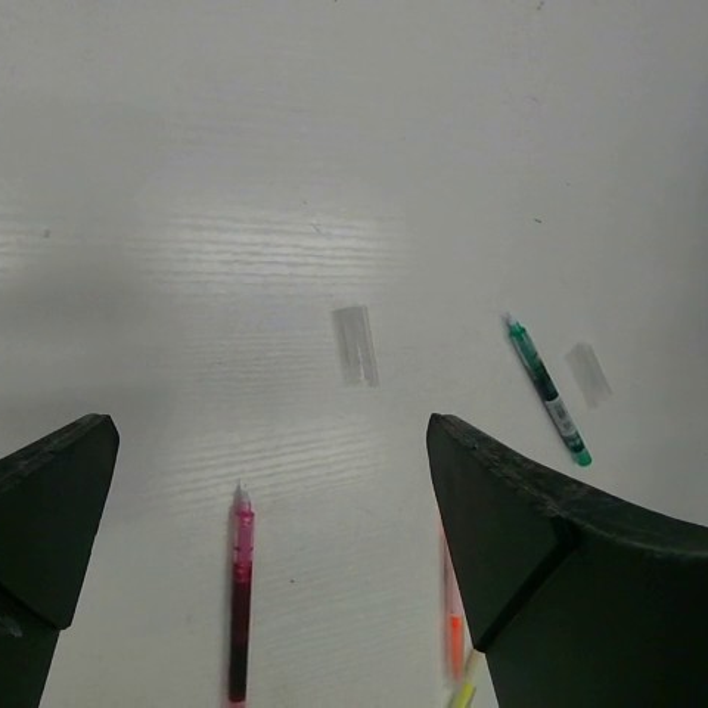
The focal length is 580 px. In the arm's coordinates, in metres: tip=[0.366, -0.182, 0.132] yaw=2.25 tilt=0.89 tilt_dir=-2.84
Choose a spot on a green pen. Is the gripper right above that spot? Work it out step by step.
Green pen: at (521, 339)
Where the gripper would land: (168, 380)
Offset right in the picture ≈ 0.208 m
Offset up in the picture ≈ 0.013 m
Picture right, in the arm's axes = (cos(yaw), sin(yaw)) = (cos(2.25), sin(2.25)) = (-0.628, 0.778)
Picture up, in the arm's axes = (-sin(yaw), cos(yaw)) = (-0.778, -0.628)
Move = offset right · picture right + offset up · picture up = 0.208 · (-0.628, 0.778) + 0.013 · (-0.778, -0.628) = (-0.141, 0.154) m
Target = tip + move = (0.366, -0.182) + (-0.141, 0.154) = (0.225, -0.028) m
Distance to move = √((-0.141)² + 0.154²) = 0.209 m
Lined up (within 0.02 m)? 0.209 ≥ 0.02, so no
